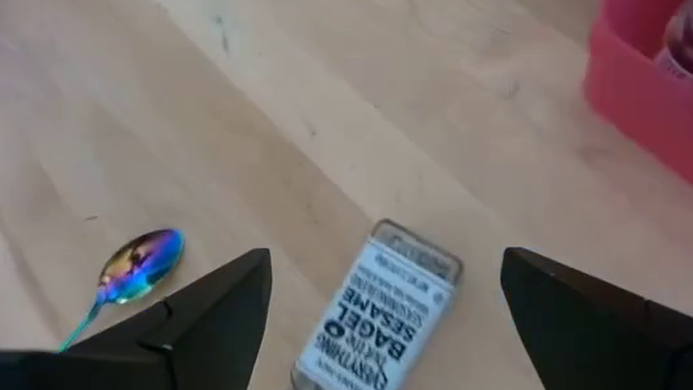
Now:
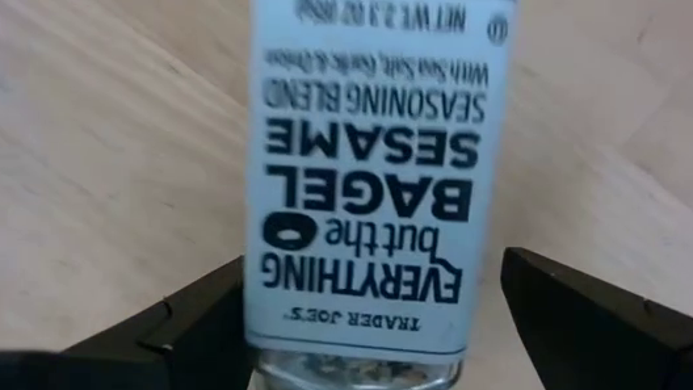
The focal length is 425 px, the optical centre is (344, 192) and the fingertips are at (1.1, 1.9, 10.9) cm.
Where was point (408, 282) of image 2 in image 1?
[366, 373]
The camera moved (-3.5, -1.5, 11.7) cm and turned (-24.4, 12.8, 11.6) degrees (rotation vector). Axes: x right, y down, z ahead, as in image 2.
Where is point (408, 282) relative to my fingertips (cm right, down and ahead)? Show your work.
Same point in image 1: (366, 373)
Lens distortion: small
With the camera's turn undone = (366, 373) rotated by (24.4, -12.8, -11.6) degrees = (287, 185)
Shift in x = 287 - 408 = -121 px
Pixels from centre = 287 - 344 = -57 px
Depth = (focal length * move right - pixels from centre * move ahead) / shift = (425 * (-3.5) - (-57) * 11.7) / (-121) = (-1487.5 - (-666.9)) / (-121) = -820.6 / (-121) = 6.8 cm
Right of the camera = (x - centre x) * depth / focal length = (408 - 344) * 6.8 / 425 = 1.0 cm
Down from the camera = (y - centre y) * depth / focal length = (282 - 192) * 6.8 / 425 = 1.4 cm
Offset = (right, down, depth) - fingertips = (1.0, 1.4, 6.8) - (1.1, 1.9, 10.9) = (-0.1, -0.5, -4.1) cm
Between the fingers? no
